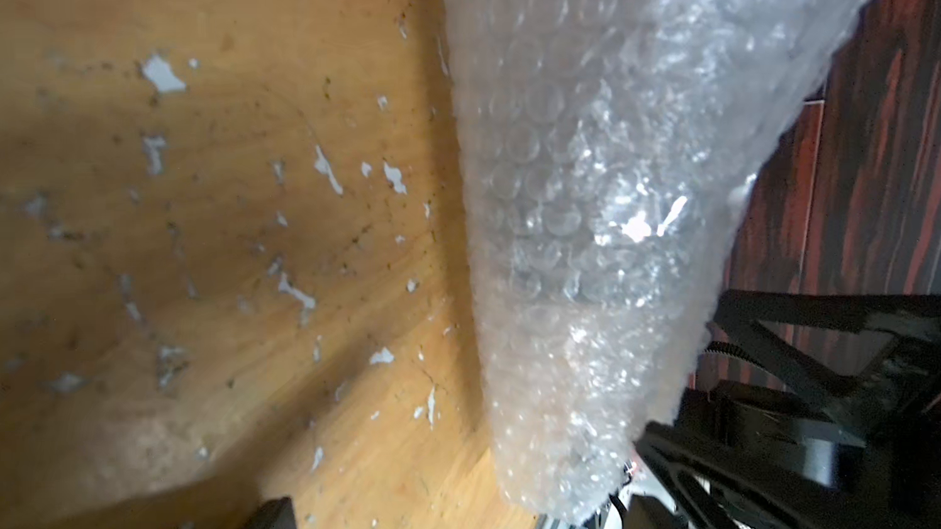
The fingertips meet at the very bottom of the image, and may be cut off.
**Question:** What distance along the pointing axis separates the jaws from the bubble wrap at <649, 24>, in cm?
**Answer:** About 3.6 centimeters

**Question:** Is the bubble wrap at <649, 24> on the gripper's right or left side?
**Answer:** Right

